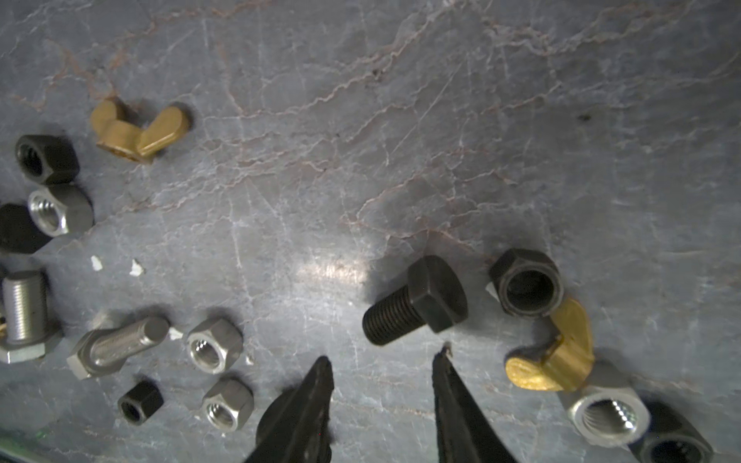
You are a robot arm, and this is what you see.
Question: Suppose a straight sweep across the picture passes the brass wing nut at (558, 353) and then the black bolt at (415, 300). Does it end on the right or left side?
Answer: left

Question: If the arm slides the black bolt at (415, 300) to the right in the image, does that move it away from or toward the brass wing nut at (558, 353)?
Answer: toward

